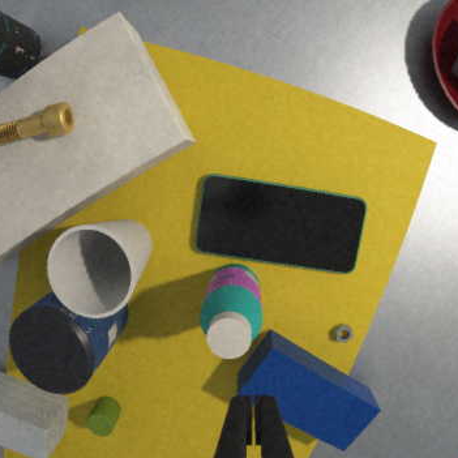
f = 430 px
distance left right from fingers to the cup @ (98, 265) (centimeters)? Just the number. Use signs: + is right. -13.6
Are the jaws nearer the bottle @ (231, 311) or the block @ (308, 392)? bottle
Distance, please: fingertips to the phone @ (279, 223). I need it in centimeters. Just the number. 26.8
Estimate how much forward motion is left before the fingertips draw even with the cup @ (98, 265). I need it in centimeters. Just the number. 24.2
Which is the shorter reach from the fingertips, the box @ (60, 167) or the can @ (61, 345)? can
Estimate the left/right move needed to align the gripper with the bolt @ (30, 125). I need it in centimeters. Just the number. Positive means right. -16.5
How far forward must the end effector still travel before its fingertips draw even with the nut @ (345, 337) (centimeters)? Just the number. 26.7
